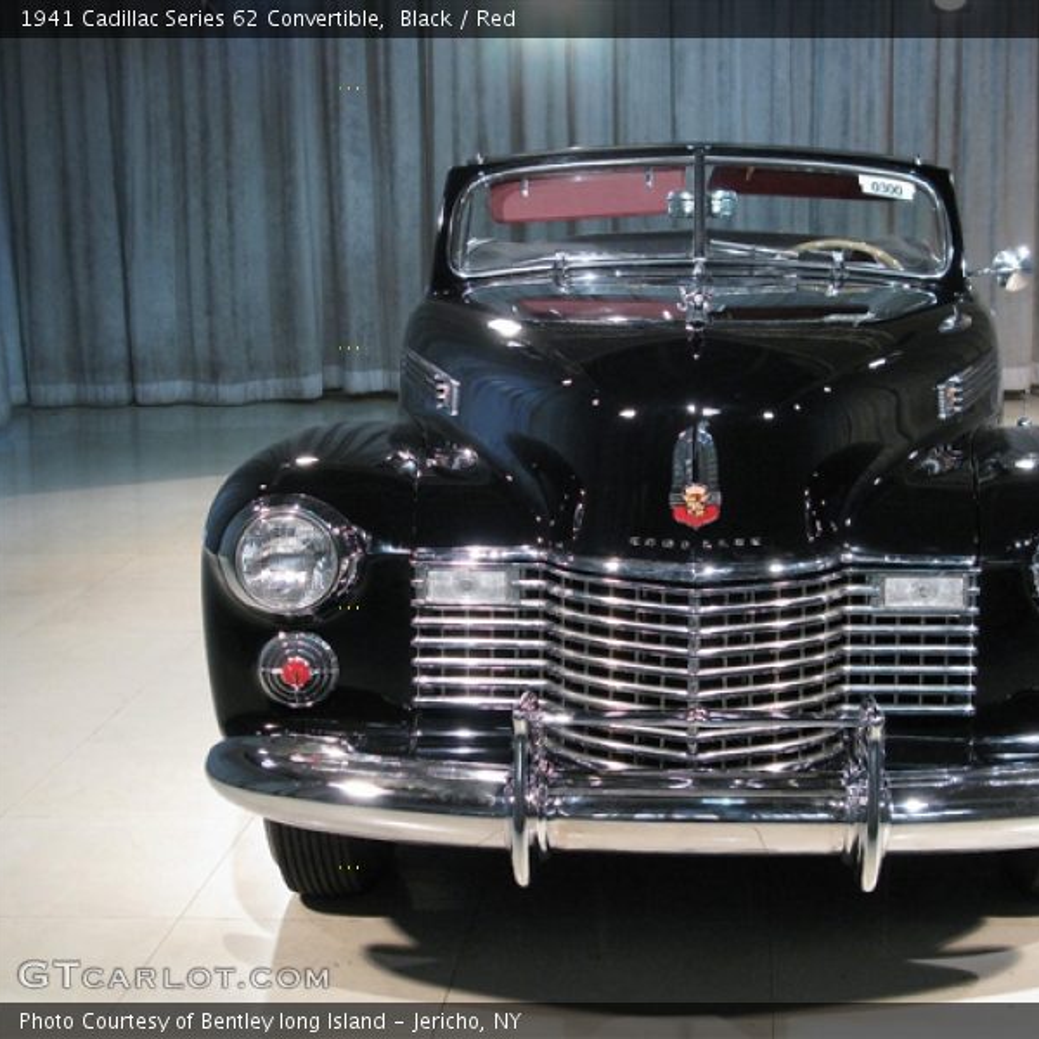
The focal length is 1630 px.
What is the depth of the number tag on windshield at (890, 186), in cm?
385.0
